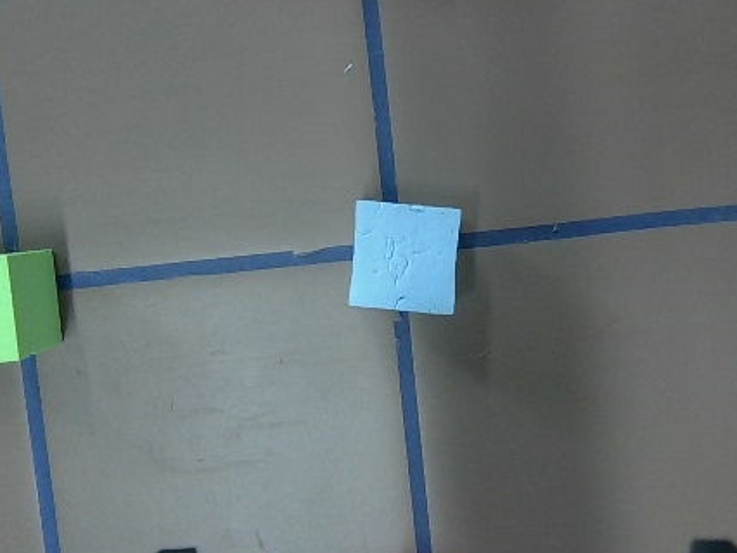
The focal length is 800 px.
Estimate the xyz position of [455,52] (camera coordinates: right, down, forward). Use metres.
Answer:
(0.053, -0.136, 0.488)

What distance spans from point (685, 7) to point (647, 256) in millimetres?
152

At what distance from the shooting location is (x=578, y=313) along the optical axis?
496mm

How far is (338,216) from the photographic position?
1.630 ft

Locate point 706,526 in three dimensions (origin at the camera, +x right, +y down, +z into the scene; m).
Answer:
(0.213, 0.158, 0.503)

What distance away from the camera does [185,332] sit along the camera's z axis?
1.656 feet

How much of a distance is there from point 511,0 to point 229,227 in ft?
0.72

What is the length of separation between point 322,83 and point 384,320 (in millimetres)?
151

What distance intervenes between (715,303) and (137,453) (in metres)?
0.37

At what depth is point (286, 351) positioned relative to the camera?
0.50m

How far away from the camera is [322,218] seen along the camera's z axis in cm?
49.7

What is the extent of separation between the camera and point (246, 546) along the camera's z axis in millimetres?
514

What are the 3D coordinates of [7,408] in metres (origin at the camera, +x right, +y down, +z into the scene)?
(-0.229, 0.084, 0.512)

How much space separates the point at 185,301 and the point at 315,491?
5.73 inches

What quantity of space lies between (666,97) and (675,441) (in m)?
0.21

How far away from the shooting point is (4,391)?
0.51 m

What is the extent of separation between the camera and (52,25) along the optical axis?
0.49 meters

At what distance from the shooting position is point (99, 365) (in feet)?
1.67
